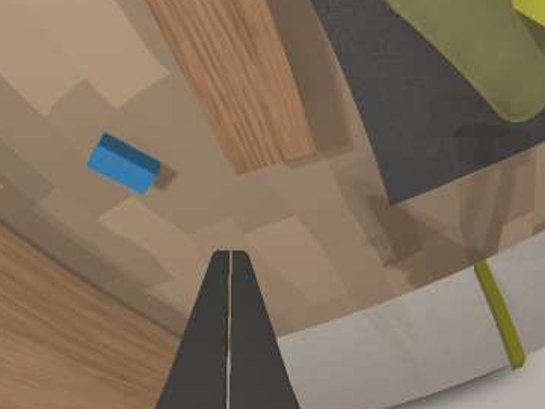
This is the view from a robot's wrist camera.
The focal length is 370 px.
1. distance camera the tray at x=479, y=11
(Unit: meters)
0.186
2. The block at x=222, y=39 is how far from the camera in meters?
0.151
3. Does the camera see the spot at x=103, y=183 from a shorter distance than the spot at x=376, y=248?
Yes
